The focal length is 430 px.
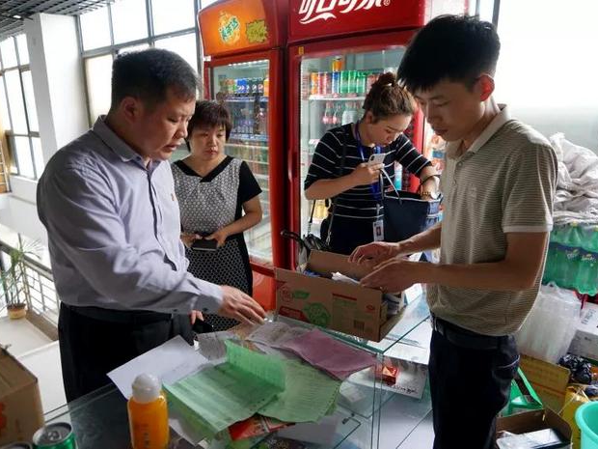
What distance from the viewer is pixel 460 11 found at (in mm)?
2654

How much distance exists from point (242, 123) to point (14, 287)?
16.9ft

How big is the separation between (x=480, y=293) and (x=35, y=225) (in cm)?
950

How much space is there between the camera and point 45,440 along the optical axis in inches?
30.1

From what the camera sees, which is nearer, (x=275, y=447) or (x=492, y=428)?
(x=275, y=447)

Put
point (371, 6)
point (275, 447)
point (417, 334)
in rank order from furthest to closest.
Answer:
1. point (371, 6)
2. point (417, 334)
3. point (275, 447)

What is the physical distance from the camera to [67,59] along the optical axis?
712cm

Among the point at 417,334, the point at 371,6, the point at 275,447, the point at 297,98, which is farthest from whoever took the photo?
the point at 297,98

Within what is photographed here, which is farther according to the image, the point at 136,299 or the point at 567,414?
the point at 567,414

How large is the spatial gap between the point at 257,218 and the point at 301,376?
1.38 m

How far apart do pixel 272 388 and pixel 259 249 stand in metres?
3.08

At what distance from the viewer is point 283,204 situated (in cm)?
332

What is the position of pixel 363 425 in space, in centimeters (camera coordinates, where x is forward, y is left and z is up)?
(121, -18, -56)

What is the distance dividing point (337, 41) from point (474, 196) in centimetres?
186

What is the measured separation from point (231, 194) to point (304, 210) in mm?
1118

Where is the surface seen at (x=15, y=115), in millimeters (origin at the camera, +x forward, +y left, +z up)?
(9347, 6178, 2378)

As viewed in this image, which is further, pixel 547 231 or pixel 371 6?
pixel 371 6

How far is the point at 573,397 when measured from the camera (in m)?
2.07

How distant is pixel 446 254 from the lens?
1.35 m

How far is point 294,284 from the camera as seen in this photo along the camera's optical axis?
4.72 ft

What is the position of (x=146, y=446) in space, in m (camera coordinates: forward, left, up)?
(0.90, 0.32, -0.46)

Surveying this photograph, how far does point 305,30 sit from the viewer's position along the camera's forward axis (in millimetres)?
2858

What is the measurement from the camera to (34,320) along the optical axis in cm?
664
